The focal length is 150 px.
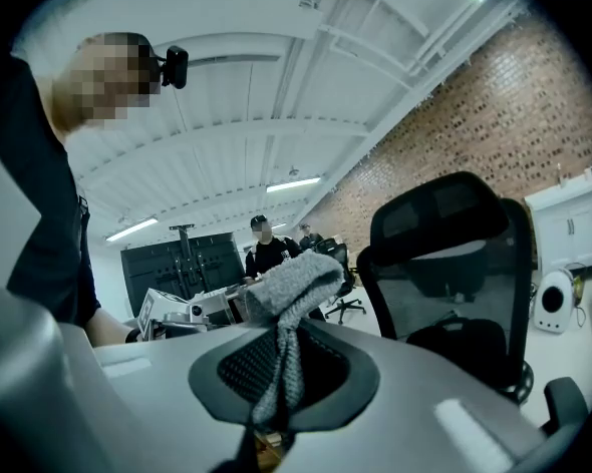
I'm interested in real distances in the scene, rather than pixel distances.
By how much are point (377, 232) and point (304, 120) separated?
2354 mm

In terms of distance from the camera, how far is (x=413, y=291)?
14.46 inches

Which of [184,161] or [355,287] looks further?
[355,287]

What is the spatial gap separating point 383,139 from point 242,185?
2.942m

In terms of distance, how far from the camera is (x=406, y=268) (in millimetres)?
387

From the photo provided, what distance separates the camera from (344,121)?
2267mm

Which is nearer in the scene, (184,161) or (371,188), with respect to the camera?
(184,161)

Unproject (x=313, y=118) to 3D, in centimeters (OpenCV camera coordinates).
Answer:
(28.2, -182.1, 202.4)

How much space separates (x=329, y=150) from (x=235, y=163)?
1920 millimetres

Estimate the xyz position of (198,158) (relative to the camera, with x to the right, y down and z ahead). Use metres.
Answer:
(-1.467, -1.194, 1.923)

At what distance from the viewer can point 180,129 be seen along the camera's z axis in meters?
1.341

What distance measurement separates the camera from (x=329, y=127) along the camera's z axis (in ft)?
7.045

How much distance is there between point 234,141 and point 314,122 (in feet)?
4.096

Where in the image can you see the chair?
(451, 255)

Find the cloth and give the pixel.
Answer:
(287, 285)

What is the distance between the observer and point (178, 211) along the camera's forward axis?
281.6 cm

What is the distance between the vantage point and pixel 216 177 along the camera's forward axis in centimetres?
254.1

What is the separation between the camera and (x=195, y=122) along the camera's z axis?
1365mm

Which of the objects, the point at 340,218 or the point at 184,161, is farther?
the point at 340,218
